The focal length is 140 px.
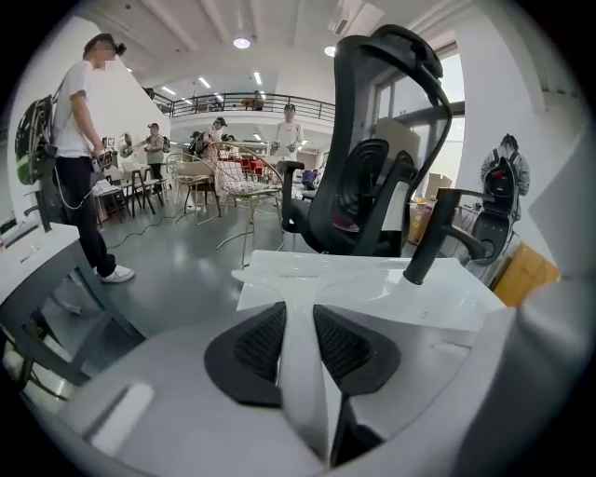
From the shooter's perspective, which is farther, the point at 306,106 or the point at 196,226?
the point at 306,106

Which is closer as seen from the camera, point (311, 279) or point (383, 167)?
point (311, 279)

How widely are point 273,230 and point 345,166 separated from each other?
121.2cm

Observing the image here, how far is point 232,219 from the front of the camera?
5.331 feet

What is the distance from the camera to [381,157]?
0.366 m

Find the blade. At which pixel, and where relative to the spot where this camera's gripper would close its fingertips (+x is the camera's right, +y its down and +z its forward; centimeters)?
(307, 273), offset (0.6, -0.4, 7.7)

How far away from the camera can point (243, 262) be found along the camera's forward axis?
976 millimetres

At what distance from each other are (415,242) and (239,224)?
95.81 inches

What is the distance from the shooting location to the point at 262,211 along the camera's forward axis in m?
2.041

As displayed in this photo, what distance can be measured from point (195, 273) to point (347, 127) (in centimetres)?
107.7

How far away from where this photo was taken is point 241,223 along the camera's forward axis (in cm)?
156.3

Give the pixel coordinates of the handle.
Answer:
(303, 374)

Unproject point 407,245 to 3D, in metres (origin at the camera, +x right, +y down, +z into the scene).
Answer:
(1.527, 0.114, 1.659)

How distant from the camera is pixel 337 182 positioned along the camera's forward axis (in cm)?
38.5

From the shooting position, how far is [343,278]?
0.187 metres

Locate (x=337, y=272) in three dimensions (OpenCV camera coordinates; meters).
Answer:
(0.058, 0.051, 0.195)

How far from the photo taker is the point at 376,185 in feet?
1.274

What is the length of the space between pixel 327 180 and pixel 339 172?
41mm

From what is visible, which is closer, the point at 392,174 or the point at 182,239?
the point at 392,174
